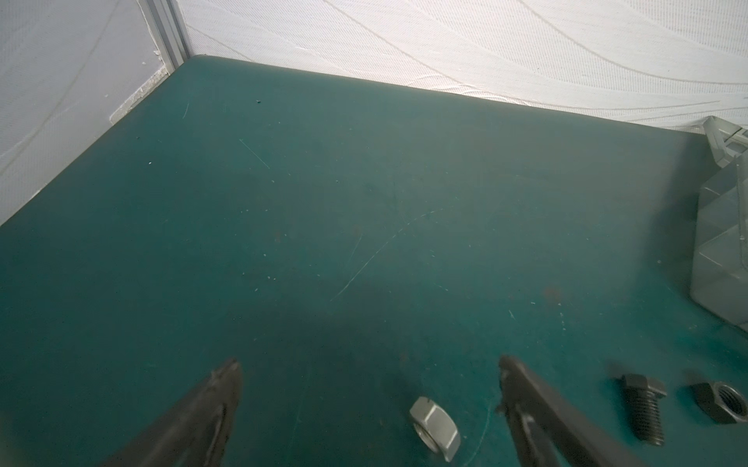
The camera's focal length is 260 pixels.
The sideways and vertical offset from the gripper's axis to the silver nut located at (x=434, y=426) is 1.3 inches to the right and 1.9 inches down.
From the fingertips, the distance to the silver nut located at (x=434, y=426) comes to 2.3 inches.
